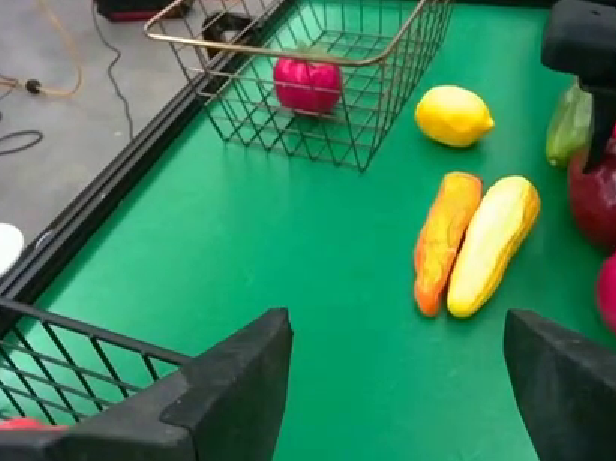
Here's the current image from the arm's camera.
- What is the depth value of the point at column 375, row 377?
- 12.3 inches
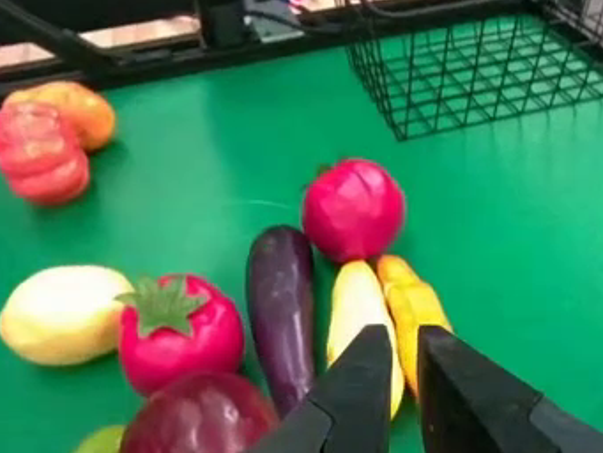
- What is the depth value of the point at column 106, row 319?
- 13.4 inches
